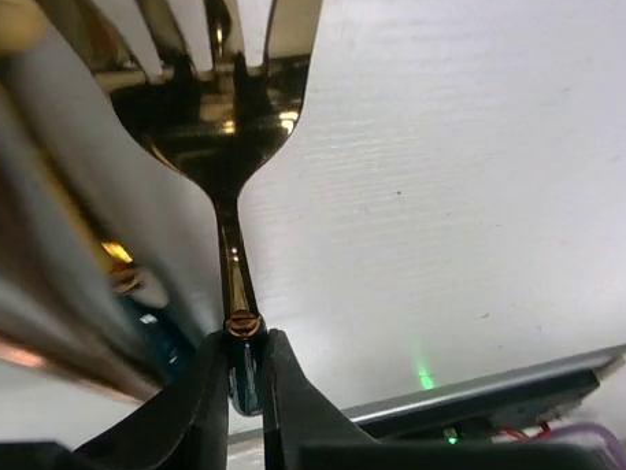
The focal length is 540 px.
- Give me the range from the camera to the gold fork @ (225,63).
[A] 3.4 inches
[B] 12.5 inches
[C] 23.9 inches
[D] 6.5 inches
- A
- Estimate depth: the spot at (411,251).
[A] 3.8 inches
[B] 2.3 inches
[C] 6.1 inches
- C
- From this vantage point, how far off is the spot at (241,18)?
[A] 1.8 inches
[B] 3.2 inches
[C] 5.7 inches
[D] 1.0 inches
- B
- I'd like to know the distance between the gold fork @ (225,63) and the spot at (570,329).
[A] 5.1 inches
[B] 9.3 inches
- B
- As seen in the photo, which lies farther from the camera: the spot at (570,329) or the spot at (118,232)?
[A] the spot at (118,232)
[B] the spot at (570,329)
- B
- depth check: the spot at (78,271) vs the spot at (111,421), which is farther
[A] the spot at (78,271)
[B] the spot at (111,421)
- B
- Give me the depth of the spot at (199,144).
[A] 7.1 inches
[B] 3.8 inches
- B
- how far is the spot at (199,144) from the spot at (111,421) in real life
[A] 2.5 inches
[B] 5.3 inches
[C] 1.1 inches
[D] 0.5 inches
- B
